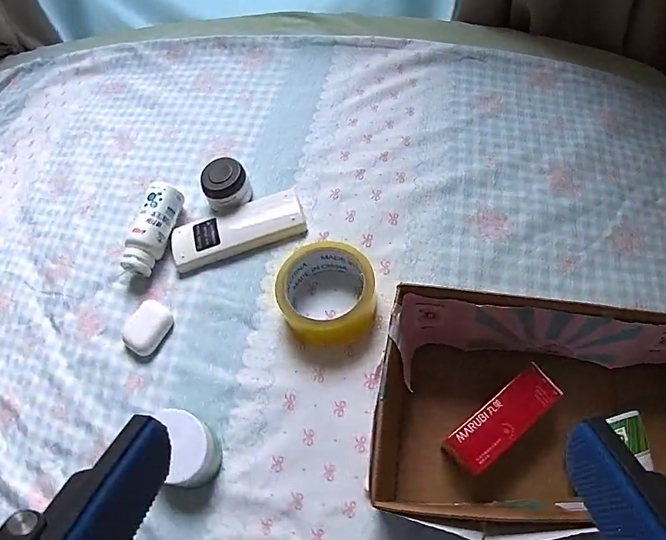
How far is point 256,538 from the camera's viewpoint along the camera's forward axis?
368mm

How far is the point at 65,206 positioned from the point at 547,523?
26.44 inches

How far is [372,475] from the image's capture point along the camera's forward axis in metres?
0.301

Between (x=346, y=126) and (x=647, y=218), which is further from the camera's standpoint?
(x=346, y=126)

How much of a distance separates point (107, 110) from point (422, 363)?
2.064 ft

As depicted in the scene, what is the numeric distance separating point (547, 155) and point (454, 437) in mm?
381

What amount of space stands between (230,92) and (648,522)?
708 mm

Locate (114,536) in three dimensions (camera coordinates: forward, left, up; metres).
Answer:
(0.079, 0.046, -0.054)

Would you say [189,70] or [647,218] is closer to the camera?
[647,218]

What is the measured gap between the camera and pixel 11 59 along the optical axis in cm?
86.0

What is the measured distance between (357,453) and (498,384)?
145 mm

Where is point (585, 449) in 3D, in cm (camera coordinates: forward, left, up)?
(9.6, -6.0, -4.3)

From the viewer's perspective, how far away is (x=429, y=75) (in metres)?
0.634

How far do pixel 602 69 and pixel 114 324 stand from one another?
2.605 ft

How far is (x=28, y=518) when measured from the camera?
0.067 metres

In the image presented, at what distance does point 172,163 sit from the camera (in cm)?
60.0

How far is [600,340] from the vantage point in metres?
0.366

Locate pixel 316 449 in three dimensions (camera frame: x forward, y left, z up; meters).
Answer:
(0.409, 0.017, -0.164)

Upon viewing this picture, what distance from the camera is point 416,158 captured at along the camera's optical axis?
55.9cm

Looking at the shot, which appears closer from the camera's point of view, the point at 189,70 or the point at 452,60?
the point at 452,60

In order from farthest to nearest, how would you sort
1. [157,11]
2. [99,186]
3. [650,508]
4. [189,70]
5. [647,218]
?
[157,11] → [189,70] → [99,186] → [647,218] → [650,508]

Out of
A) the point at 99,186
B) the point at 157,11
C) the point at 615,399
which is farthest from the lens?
the point at 157,11

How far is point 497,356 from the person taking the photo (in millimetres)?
421
